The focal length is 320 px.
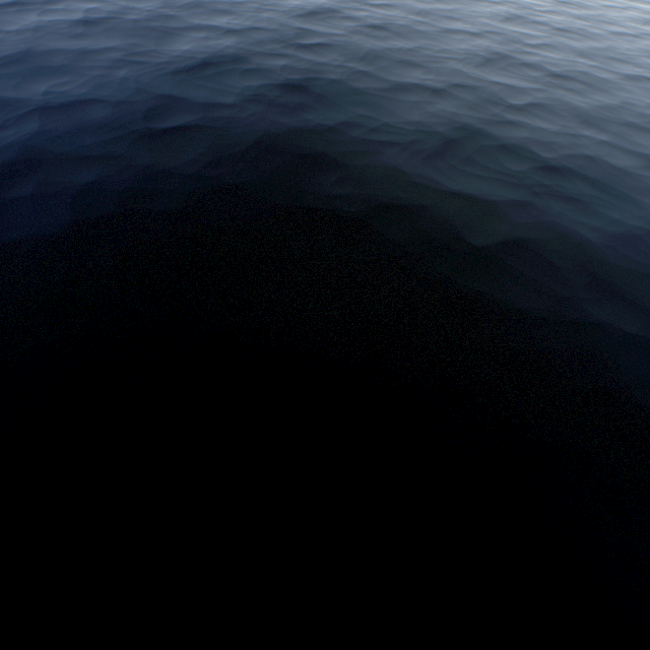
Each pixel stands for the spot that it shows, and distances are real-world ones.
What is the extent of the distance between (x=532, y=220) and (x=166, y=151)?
68.5 feet

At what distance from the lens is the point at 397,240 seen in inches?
629

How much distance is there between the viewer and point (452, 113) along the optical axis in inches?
986

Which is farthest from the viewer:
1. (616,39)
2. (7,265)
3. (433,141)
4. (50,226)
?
(616,39)

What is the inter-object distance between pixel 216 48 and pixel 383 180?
2164 cm

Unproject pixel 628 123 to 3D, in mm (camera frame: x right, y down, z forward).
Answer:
(25696, -17088, 27547)

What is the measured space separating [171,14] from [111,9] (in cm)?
526

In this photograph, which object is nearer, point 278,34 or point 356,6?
point 278,34

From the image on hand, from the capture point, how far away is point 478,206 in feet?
60.1

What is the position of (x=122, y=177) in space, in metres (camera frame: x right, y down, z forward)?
(-10.34, -7.54, 16.58)

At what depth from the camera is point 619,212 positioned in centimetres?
1947

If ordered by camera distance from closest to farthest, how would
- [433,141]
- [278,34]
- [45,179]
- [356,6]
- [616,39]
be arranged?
1. [45,179]
2. [433,141]
3. [278,34]
4. [356,6]
5. [616,39]

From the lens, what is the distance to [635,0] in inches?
2498

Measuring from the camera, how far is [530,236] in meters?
17.3

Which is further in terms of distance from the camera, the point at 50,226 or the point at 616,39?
the point at 616,39

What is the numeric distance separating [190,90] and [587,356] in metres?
28.5

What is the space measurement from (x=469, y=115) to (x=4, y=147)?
98.2 ft

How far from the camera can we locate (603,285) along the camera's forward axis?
1565 cm

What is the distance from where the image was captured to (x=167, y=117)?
2042 cm

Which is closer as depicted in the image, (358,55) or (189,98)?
(189,98)

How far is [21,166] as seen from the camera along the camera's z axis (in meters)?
16.3

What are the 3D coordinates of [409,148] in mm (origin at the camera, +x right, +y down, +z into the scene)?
(5553, -11538, 21281)

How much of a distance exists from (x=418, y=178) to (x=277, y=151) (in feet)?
28.1
